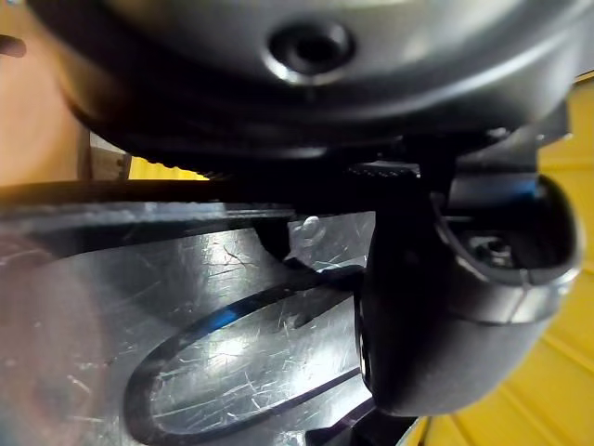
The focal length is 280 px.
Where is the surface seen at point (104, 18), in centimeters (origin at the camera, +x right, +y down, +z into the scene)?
(-3.1, -3.3, 4.1)

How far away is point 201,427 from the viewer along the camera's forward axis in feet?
0.319

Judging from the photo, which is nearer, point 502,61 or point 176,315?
point 502,61

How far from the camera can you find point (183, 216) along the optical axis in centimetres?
6.1

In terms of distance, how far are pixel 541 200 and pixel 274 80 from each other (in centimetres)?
5.5

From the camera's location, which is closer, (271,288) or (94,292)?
(94,292)

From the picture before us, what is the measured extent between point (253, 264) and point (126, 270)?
0.100 ft

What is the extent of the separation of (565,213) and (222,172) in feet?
0.231

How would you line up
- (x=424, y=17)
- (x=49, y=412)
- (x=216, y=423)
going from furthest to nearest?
(x=216, y=423) → (x=49, y=412) → (x=424, y=17)

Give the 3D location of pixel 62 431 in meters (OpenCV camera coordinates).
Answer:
(-0.060, 0.047, 0.066)

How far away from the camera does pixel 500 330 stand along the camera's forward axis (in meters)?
0.054

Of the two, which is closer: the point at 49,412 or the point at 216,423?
the point at 49,412

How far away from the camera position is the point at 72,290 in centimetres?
6.1

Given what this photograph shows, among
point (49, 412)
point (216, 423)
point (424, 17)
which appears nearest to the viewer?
point (424, 17)

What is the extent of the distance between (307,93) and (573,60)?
0.043m

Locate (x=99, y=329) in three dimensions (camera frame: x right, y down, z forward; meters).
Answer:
(-0.049, 0.021, 0.065)

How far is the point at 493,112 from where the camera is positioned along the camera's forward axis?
50 millimetres

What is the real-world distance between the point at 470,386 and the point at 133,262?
0.271 feet

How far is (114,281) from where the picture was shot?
6.4 centimetres

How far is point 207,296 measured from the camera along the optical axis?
0.247 feet

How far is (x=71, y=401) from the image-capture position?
0.211ft

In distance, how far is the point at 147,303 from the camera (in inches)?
2.71

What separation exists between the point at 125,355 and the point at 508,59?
3.94 inches
